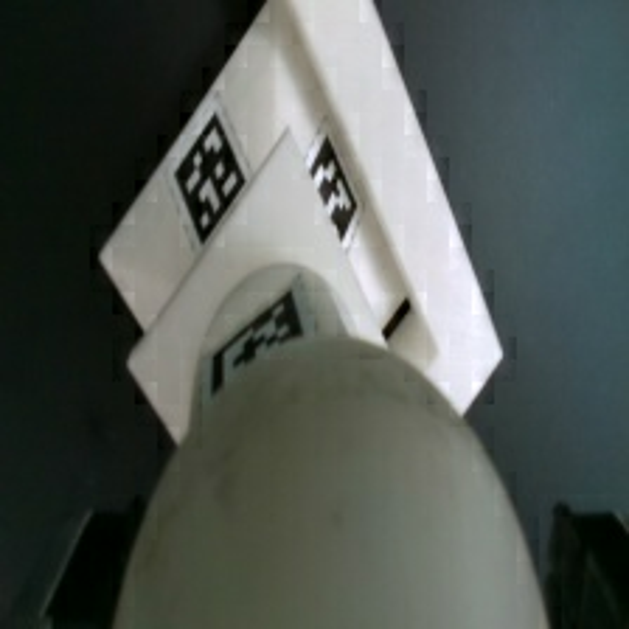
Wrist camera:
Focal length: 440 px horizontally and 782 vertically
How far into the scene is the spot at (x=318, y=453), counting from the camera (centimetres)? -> 5.1 cm
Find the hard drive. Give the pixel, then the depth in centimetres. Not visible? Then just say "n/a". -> n/a
